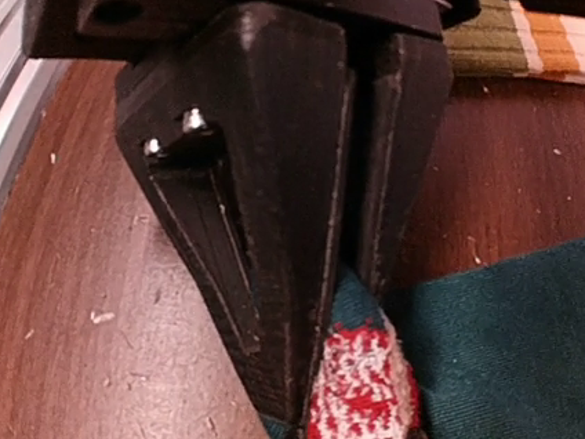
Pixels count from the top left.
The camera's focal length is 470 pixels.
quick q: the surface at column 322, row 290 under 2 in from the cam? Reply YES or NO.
NO
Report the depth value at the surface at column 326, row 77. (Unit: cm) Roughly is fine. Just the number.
7
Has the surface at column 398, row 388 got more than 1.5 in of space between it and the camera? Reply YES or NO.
YES
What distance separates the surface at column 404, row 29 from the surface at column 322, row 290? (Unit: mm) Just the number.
51
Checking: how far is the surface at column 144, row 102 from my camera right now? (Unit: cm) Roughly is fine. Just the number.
9
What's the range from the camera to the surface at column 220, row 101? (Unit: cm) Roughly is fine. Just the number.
7
